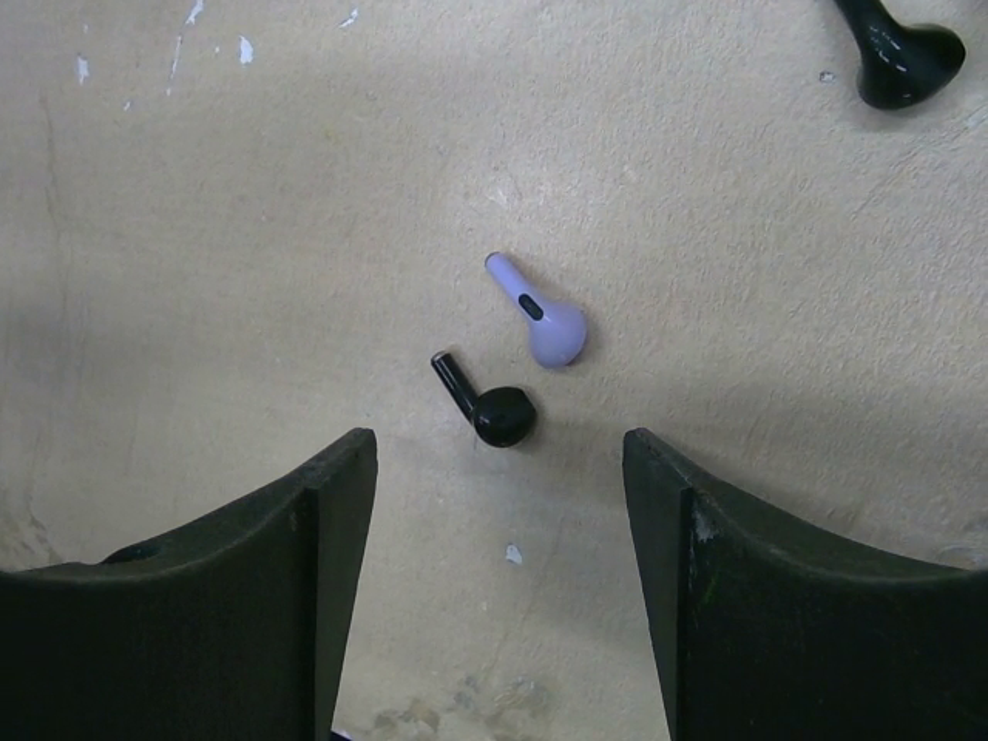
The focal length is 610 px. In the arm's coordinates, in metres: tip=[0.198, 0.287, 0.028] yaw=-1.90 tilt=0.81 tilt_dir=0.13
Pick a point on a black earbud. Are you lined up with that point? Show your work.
Black earbud: at (911, 62)
Spot straight below the gripper: (511, 435)
Offset right in the picture: about 0.079 m
Offset up in the picture: about 0.079 m
Picture right, in the arm's axes = (cos(yaw), sin(yaw)) = (cos(-1.90), sin(-1.90)) = (-0.323, -0.946)
Picture up, in the arm's axes = (-sin(yaw), cos(yaw)) = (0.946, -0.323)
Move = offset right * picture right + offset up * picture up = 0.079 * (-0.323, -0.946) + 0.079 * (0.946, -0.323) = (0.049, -0.100) m
Target = tip + move = (0.198, 0.287) + (0.049, -0.100) = (0.247, 0.187) m
Distance to move = sqrt(0.049^2 + (-0.100)^2) = 0.111 m
Lined up (within 0.02 m)? 0.111 >= 0.02, so no
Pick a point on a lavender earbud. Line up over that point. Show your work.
Lavender earbud: at (558, 324)
Spot straight below the gripper: (511, 435)
Offset right in the picture: about 0.011 m
Offset up in the picture: about 0.028 m
Picture right, in the arm's axes = (cos(yaw), sin(yaw)) = (cos(-1.90), sin(-1.90)) = (-0.323, -0.946)
Picture up, in the arm's axes = (-sin(yaw), cos(yaw)) = (0.946, -0.323)
Move = offset right * picture right + offset up * picture up = 0.011 * (-0.323, -0.946) + 0.028 * (0.946, -0.323) = (0.023, -0.019) m
Target = tip + move = (0.198, 0.287) + (0.023, -0.019) = (0.221, 0.268) m
Distance to move = sqrt(0.023^2 + (-0.019)^2) = 0.030 m
Lined up to begin with (within 0.02 m)? 0.030 >= 0.02, so no
